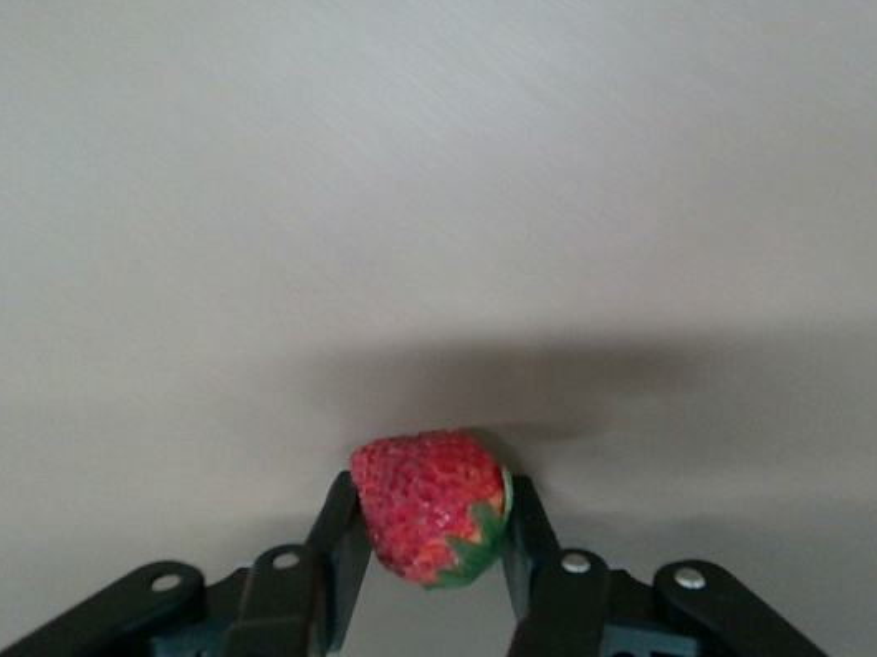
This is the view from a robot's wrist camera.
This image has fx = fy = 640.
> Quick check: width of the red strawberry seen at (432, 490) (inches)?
Around 1.2 in
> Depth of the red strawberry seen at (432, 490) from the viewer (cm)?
Around 12.4 cm
